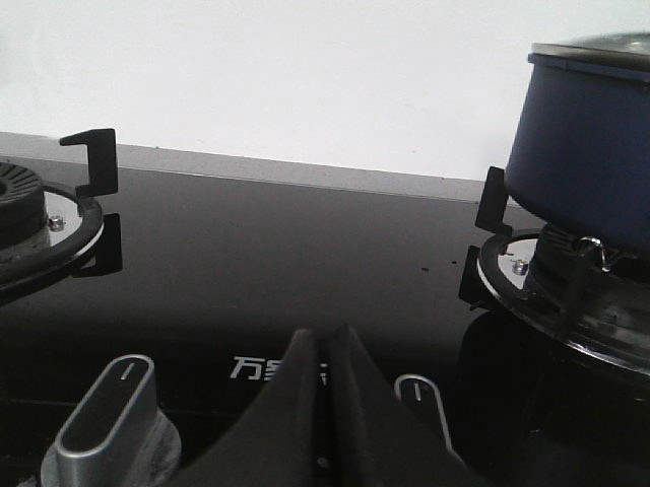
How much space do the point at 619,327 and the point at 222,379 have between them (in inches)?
8.27

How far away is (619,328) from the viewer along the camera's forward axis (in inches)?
10.73

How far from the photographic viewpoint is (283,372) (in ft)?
0.298

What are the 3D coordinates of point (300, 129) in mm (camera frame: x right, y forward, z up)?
(-28, 555, 104)

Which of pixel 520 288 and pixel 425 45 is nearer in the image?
pixel 520 288

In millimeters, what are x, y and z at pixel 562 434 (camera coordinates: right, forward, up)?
(103, 221, -93)

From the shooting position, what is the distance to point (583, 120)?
25.2 cm

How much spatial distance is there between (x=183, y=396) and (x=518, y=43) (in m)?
0.483

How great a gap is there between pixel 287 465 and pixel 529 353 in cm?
24.1

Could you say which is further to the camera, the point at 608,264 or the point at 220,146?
the point at 220,146

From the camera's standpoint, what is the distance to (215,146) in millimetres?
560

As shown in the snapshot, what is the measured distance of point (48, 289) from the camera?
0.947 feet

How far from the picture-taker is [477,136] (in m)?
0.566

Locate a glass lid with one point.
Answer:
(599, 46)

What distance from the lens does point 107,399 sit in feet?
0.511

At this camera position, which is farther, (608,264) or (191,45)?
(191,45)

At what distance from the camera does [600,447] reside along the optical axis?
217mm

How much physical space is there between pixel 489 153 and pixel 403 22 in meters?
0.175

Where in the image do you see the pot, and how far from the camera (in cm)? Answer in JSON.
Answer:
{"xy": [589, 152], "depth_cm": 25.2}
